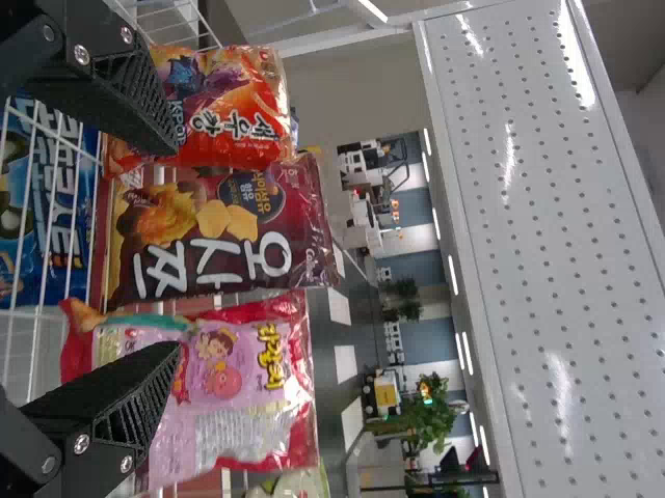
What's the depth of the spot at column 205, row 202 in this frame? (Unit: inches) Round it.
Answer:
~16 inches.
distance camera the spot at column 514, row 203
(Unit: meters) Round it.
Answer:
~0.43 meters.
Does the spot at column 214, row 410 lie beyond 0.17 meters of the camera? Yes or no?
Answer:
Yes.
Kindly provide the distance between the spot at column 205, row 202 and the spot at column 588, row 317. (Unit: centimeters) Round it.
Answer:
~39 centimeters.
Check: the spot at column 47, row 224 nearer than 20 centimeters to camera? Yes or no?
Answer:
No.
